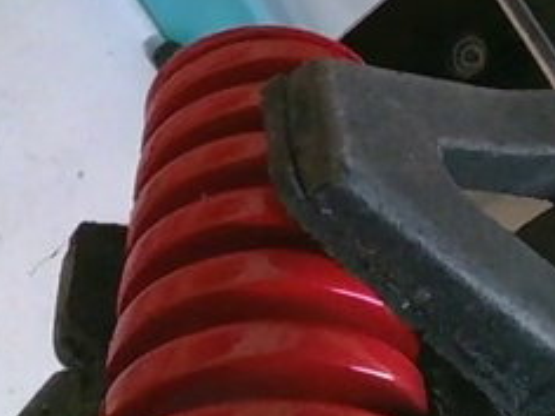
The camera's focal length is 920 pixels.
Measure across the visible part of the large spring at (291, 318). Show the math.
True size ≈ 2.5 cm
Opposite edges: (121, 318), (396, 318)
Size in the image = 396 - 121 = 275 px
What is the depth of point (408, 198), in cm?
7.7
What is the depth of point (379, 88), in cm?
8.5
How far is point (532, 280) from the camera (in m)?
0.08
